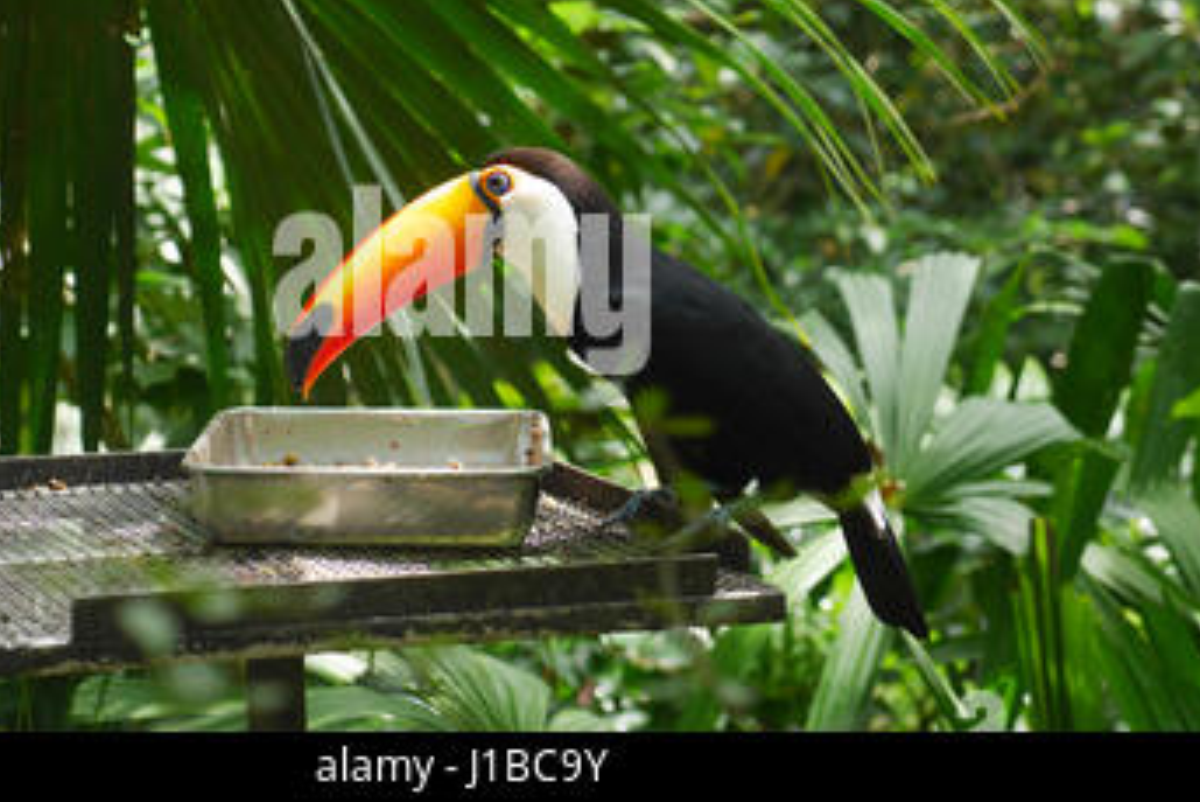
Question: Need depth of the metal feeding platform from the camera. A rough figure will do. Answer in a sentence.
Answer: The camera's distance to the metal feeding platform comes out to 5 feet.

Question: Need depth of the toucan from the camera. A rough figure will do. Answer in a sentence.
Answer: The camera's distance to the toucan comes out to 7 feet.

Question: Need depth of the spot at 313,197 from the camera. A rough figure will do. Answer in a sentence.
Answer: The camera's distance to the spot at 313,197 comes out to 7 feet.

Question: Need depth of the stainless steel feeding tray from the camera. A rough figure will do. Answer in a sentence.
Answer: The camera's distance to the stainless steel feeding tray comes out to 6 feet.

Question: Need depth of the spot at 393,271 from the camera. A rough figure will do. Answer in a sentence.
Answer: The camera's distance to the spot at 393,271 comes out to 6 feet.

